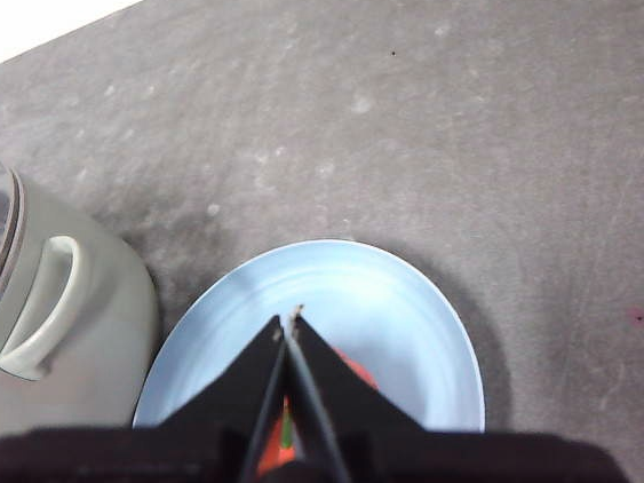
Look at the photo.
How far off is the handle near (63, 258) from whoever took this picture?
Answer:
Estimated at 282 millimeters.
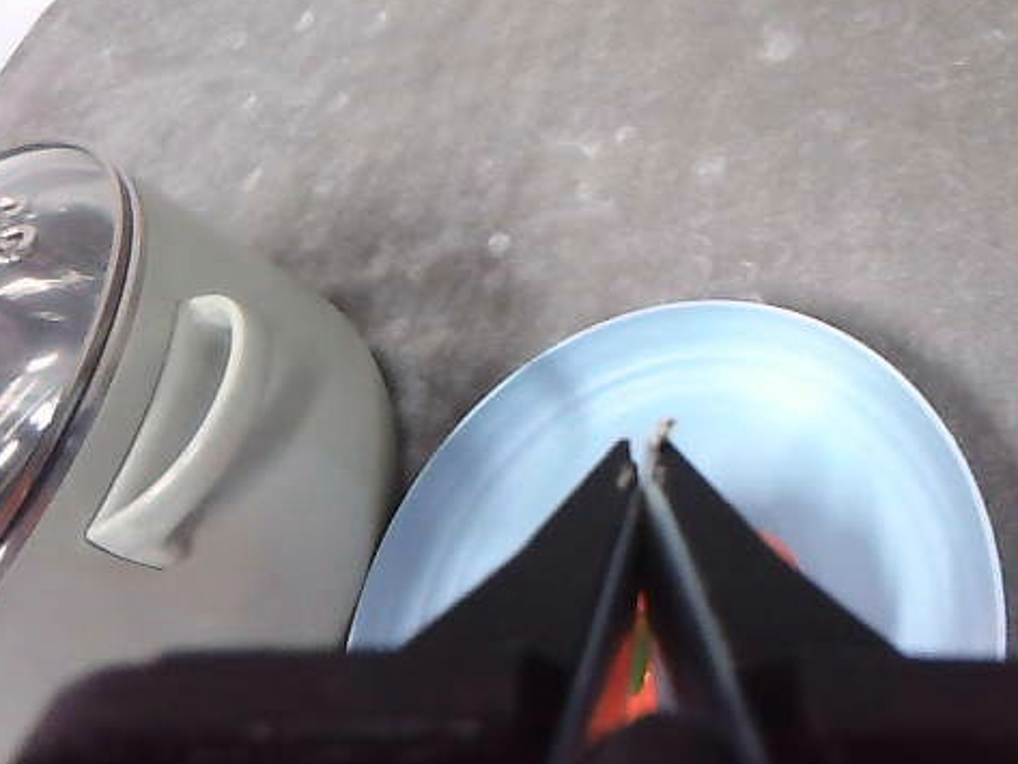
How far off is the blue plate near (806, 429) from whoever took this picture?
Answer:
Estimated at 299 millimeters.
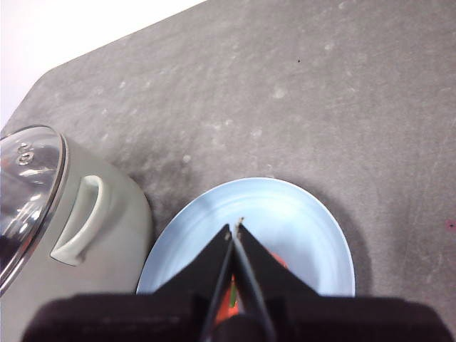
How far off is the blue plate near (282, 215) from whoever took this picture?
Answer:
Estimated at 304 millimeters.
